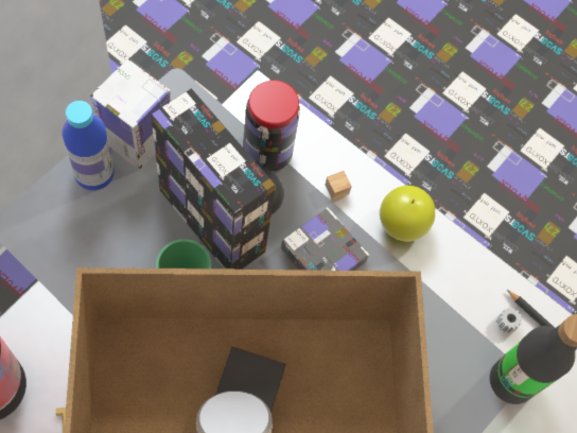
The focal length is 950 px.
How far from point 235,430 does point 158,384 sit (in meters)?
0.150

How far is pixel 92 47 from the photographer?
167.9 centimetres

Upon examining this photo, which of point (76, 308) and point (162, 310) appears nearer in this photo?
point (76, 308)

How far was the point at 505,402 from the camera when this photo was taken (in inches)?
46.84

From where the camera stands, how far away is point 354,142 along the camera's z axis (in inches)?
81.61

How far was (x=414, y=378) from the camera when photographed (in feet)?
3.495

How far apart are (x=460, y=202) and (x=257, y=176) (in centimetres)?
106.2

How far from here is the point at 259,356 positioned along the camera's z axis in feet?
3.773

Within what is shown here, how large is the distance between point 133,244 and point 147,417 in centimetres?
22.5

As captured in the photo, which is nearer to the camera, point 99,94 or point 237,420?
point 237,420

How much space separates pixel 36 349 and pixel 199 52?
110.5cm

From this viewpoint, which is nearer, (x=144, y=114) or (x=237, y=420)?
(x=237, y=420)

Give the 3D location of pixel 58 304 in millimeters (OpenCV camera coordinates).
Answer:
(-289, 110, 1195)

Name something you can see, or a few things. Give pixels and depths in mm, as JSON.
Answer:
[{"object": "bottle", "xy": [87, 146], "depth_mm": 1150}, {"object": "gear", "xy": [512, 317], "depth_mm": 1223}, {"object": "can", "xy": [233, 428], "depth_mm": 1057}]

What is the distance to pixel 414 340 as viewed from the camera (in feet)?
3.503

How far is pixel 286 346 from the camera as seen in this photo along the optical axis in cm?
119.3

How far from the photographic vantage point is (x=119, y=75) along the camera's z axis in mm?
1192

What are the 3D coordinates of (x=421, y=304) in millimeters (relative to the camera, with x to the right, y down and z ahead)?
(146, 96, 1052)
